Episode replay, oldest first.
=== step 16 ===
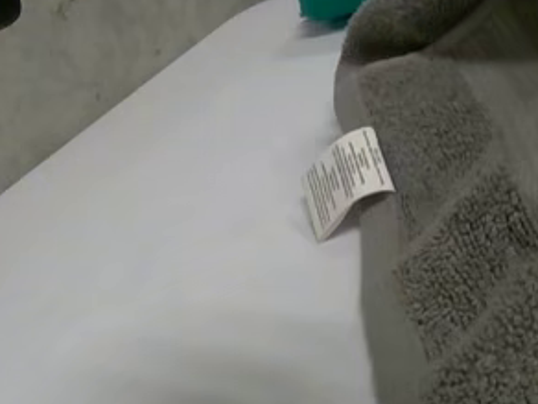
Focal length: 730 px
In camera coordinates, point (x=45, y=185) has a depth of 60.1cm.
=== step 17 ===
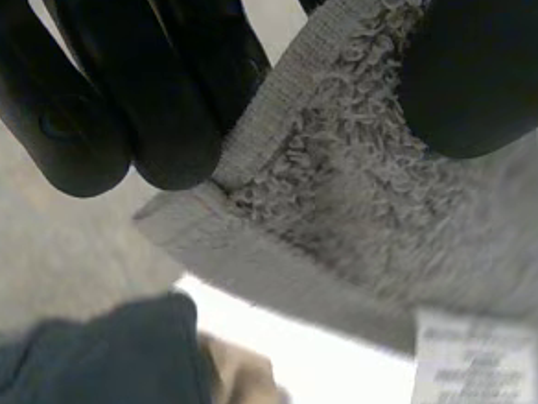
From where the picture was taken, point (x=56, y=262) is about 65.1cm away.
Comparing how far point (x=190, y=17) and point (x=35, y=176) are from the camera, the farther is point (x=35, y=176).
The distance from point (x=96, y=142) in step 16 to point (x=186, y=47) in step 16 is 21.1cm.
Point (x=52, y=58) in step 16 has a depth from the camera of 67.8cm.
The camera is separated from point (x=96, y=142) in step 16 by 62.9cm.
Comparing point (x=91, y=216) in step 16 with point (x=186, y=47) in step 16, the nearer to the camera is point (x=91, y=216) in step 16.
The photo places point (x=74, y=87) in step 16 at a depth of 69.7cm.
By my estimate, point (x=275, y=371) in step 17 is 45.2cm from the camera.
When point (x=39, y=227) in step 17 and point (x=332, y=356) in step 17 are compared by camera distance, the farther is point (x=39, y=227) in step 17.
